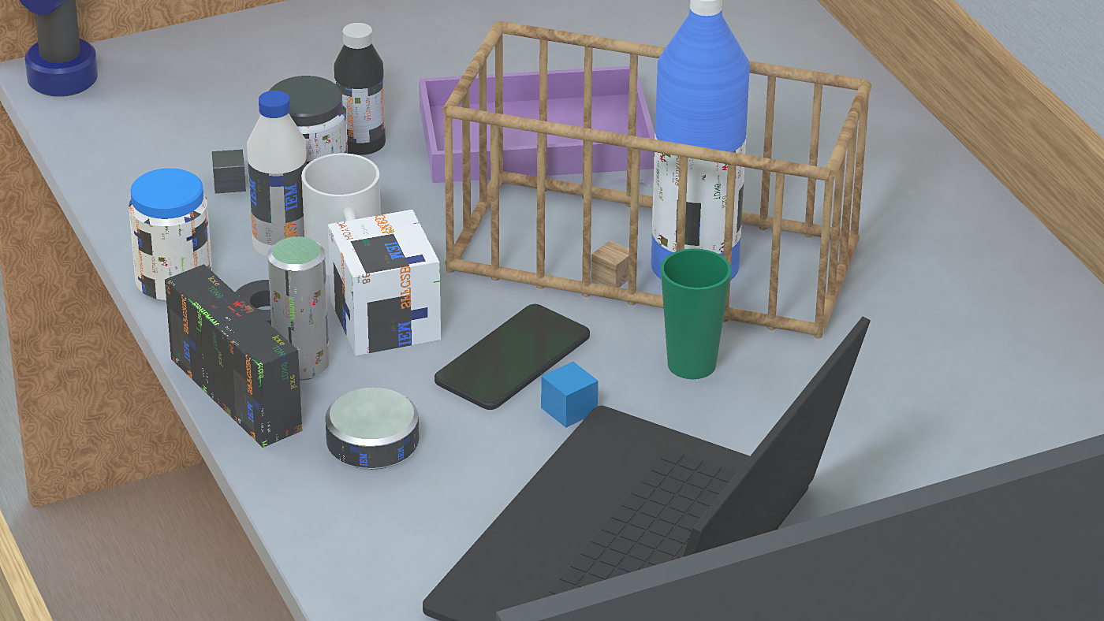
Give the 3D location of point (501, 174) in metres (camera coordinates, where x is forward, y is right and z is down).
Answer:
(3.193, -0.051, -0.140)

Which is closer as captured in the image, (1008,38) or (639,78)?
(639,78)

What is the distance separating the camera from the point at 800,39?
343.8cm

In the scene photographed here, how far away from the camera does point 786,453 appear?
2.618 meters

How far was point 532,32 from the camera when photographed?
308.0 centimetres

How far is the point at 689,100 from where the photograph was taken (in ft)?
9.602

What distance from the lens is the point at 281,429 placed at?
2851mm

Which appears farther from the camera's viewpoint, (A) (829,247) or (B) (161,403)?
(B) (161,403)

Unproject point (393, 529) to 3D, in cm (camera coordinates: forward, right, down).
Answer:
(275.6, -14.0, 19.5)

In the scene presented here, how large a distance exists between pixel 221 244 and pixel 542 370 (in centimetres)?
38.6

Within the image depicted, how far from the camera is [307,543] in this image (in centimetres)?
274.1

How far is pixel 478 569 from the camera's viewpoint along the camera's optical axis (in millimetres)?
2696

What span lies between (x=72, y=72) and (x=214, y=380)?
0.569 meters

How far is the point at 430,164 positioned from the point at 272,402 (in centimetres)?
46.6

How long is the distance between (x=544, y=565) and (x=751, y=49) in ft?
2.988

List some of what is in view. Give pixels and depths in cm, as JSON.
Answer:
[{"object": "cup", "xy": [694, 310], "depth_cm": 288.0}, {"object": "can", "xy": [300, 301], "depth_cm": 287.3}]

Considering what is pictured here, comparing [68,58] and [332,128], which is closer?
[332,128]

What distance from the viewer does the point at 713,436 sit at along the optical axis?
286.7cm
